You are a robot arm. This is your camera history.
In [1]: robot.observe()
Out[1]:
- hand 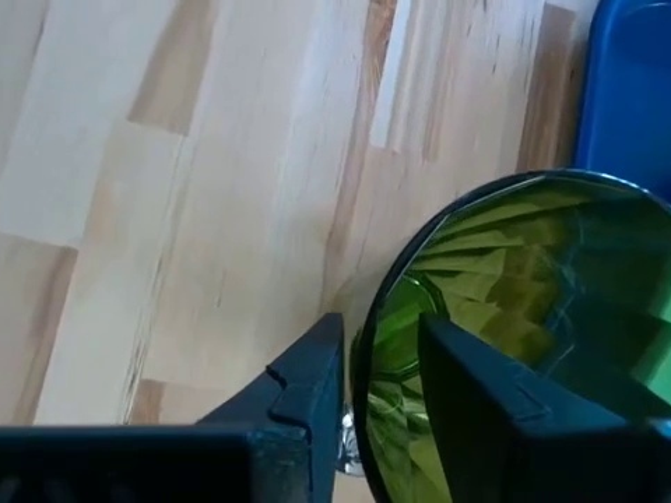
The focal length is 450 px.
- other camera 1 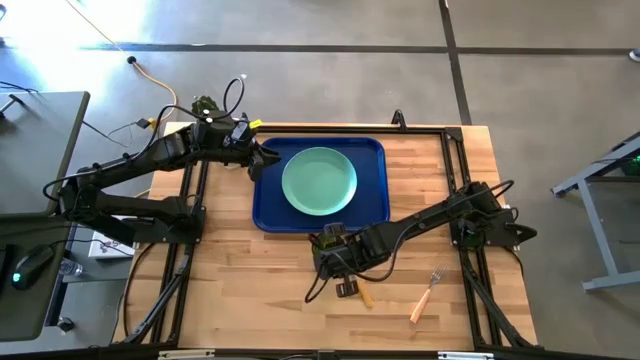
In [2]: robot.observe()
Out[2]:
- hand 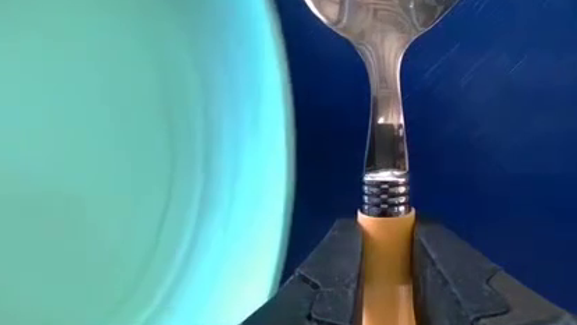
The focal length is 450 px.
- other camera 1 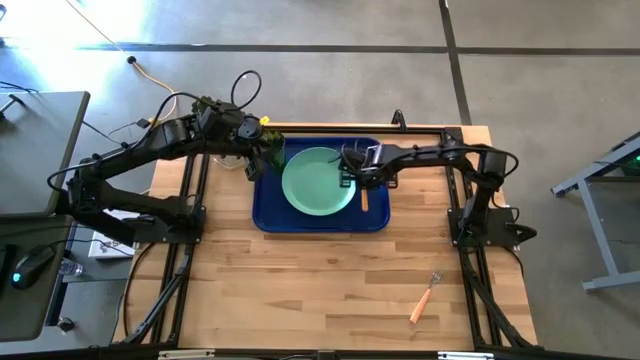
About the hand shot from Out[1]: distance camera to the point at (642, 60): 10.9 inches
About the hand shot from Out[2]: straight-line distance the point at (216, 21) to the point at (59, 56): 2.2 inches
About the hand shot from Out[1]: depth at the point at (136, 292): 9.2 inches
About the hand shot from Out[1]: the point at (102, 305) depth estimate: 9.1 inches
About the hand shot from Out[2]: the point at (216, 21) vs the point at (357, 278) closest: the point at (357, 278)
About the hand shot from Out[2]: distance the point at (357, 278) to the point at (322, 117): 2.9 inches
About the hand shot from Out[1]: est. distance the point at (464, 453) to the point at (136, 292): 7.9 inches
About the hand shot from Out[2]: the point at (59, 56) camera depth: 5.7 inches
